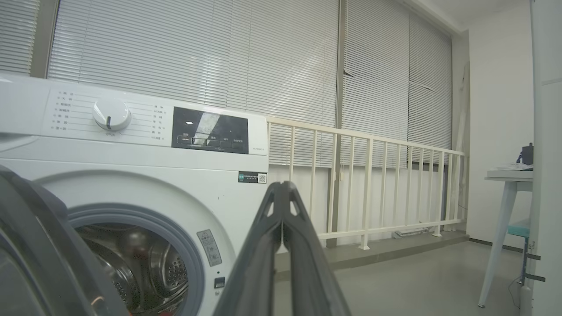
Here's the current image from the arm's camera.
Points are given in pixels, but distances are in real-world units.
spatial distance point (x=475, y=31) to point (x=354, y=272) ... 3.35 metres.
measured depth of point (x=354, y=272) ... 1.57 metres.
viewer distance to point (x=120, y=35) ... 1.18 metres.
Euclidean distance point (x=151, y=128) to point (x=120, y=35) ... 1.27 metres.
